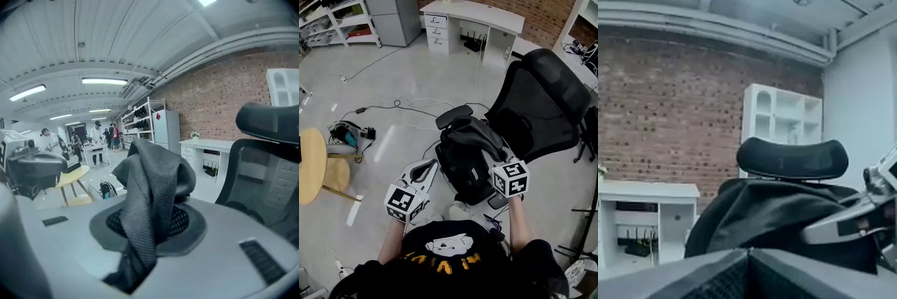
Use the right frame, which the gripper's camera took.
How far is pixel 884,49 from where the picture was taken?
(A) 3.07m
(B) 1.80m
B
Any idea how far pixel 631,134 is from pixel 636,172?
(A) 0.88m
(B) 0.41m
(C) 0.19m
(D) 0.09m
B
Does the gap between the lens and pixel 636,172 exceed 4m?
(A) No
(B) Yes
A
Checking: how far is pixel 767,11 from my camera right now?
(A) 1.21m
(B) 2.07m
B
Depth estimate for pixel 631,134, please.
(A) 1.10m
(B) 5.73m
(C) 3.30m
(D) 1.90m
D
